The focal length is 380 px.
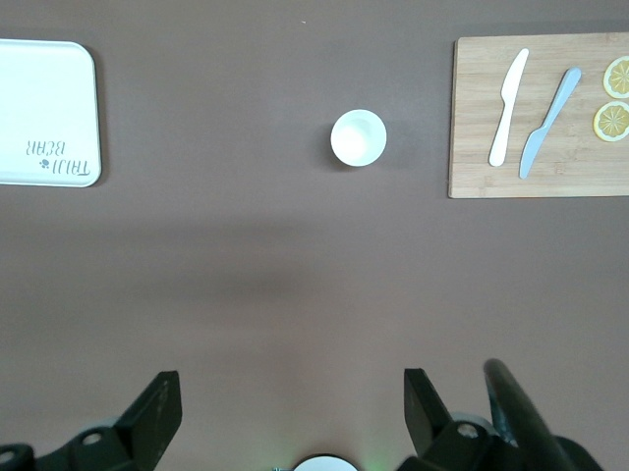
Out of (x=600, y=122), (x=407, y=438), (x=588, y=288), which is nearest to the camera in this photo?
(x=600, y=122)

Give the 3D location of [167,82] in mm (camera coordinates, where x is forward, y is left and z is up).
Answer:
(590, 233, 241)

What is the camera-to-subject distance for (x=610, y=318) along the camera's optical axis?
639 mm

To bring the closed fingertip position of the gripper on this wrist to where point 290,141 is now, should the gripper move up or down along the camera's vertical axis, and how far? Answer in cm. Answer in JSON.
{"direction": "up", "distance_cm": 21.1}

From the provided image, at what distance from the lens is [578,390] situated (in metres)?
0.663

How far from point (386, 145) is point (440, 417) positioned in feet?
1.735

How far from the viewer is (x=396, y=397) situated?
0.674 metres

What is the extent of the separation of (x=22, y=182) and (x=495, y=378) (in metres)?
0.745

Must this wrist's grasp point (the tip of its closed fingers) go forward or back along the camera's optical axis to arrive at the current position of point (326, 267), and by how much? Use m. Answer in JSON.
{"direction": "forward", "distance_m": 0.472}

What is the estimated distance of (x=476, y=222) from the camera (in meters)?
0.616

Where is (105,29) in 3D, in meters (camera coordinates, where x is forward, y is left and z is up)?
(0.578, 0.324, 0.319)

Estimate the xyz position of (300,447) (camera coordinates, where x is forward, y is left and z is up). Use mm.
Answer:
(697, 31, -390)

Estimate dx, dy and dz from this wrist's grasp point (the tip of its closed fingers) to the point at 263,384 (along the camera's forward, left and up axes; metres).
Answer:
(0.512, 0.084, -0.203)

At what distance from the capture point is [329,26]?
57.0 cm

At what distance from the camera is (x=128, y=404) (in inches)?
27.20

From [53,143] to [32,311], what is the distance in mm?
298

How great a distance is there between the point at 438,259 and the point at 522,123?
24.5 centimetres

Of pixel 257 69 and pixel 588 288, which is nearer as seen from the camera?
pixel 257 69

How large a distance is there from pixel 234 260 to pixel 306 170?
192mm

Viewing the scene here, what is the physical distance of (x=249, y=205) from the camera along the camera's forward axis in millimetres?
621

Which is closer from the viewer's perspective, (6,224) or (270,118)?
(270,118)

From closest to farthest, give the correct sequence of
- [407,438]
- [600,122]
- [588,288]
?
[600,122] < [588,288] < [407,438]

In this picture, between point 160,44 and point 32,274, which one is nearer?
point 160,44

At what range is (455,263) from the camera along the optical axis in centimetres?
62.9

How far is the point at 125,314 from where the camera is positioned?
2.165ft

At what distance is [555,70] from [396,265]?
37.9 centimetres

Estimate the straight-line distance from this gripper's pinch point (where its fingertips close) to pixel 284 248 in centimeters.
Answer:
47.2
